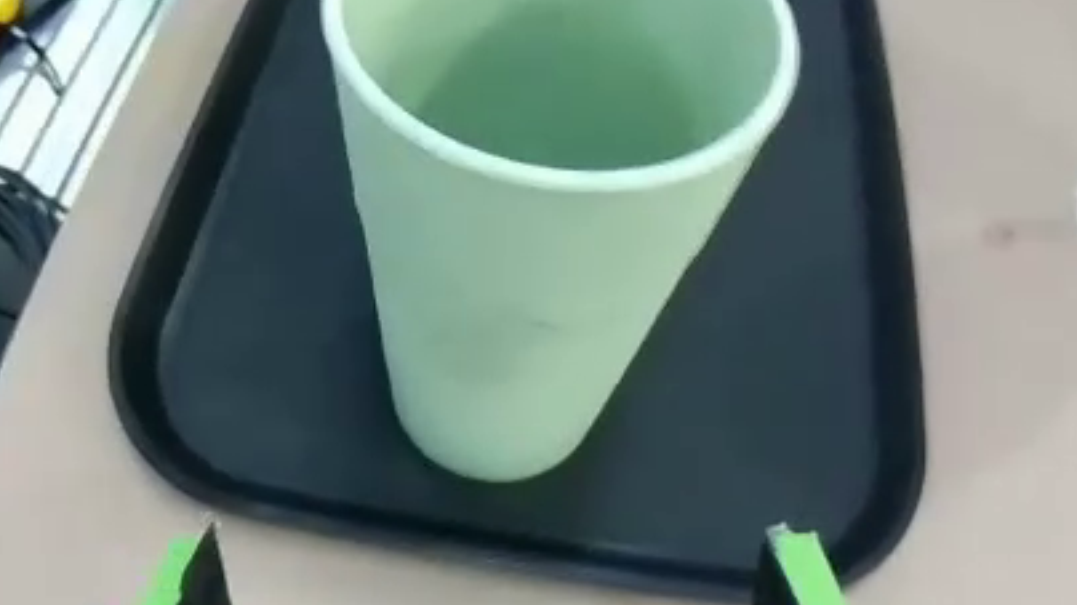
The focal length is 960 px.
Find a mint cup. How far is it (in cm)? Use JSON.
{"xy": [563, 54], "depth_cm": 22.8}
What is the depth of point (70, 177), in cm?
51.4
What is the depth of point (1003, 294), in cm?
33.6
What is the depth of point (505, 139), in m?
0.26
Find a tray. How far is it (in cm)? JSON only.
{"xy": [766, 409], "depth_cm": 30.3}
